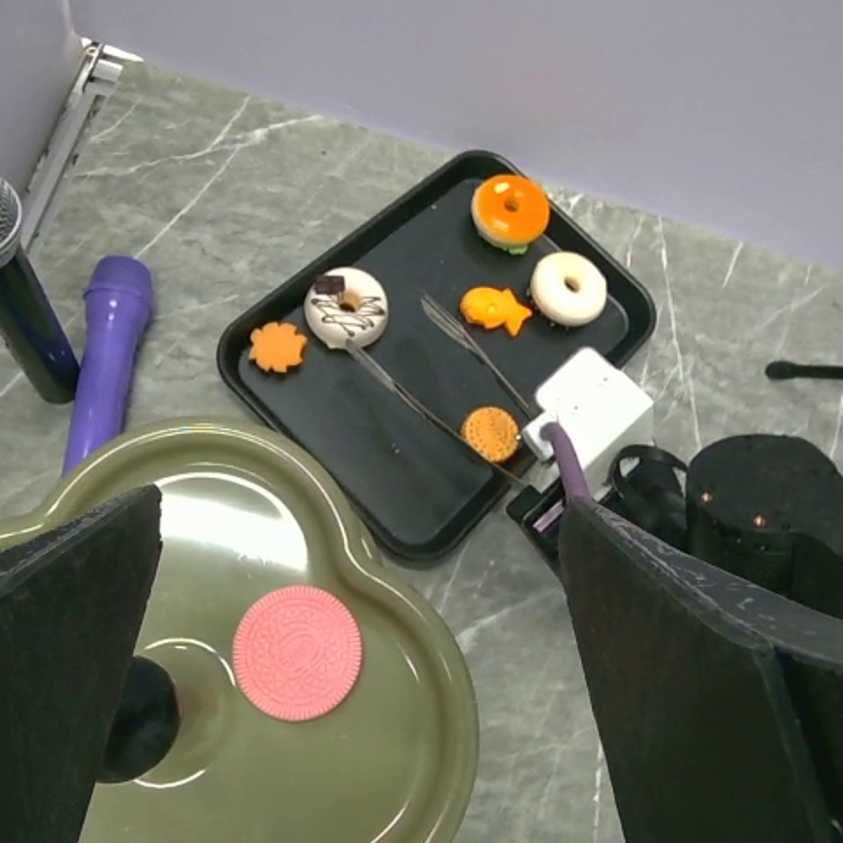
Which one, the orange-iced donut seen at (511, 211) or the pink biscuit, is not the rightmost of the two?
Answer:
The pink biscuit.
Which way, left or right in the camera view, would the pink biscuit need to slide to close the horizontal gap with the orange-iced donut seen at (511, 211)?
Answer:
Right.
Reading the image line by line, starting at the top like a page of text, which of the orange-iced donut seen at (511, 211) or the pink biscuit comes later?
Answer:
The pink biscuit.
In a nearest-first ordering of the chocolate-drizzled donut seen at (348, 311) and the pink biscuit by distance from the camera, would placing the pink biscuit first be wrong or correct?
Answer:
Correct.
